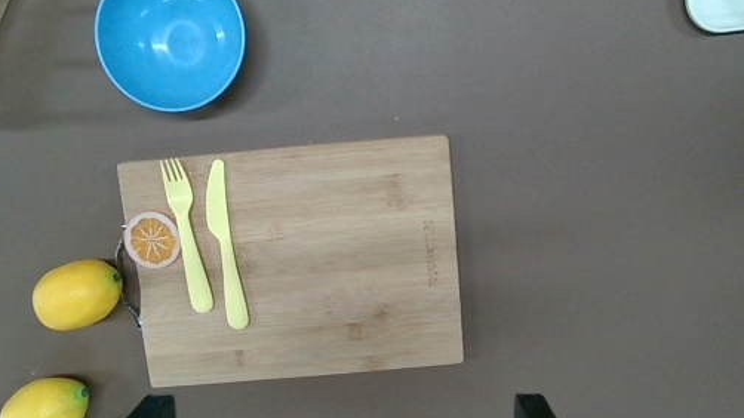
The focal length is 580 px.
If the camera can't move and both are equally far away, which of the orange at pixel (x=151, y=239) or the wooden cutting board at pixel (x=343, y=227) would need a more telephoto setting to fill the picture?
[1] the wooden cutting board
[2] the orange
[2]
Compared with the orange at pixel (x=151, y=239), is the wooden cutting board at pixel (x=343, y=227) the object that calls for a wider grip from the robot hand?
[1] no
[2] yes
[2]
